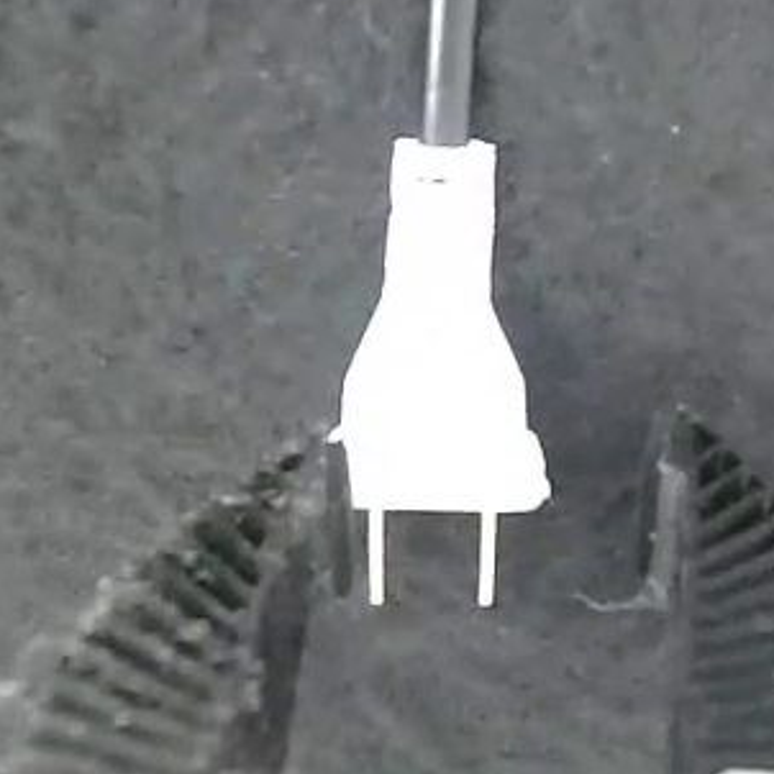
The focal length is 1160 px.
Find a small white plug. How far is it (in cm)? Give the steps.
Location: (431, 431)
Edges: (344, 388), (516, 360)
Size in pixels = √((516 − 344)² + (388 − 360)²) = 174 px
Actual size ≈ 1.9 cm
Depth = focal length × actual size ÷ size in pixels = 1160 × 1.9 ÷ 174 = 12.7 cm
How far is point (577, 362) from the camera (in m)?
0.132
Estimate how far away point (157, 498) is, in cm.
14.0
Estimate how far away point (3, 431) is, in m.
0.136
